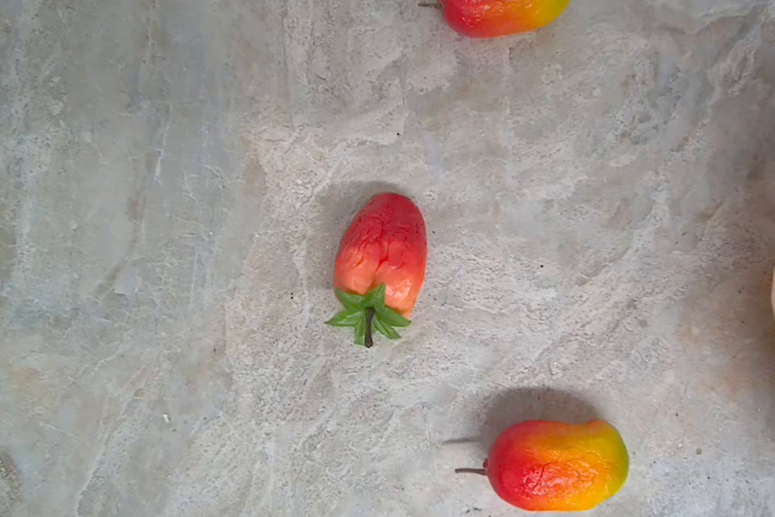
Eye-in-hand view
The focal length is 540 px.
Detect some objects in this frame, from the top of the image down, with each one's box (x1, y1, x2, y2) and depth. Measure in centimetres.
1. red strawberry: [327, 193, 428, 347]; 28.9 cm
2. red yellow mango: [484, 420, 629, 511]; 30.3 cm

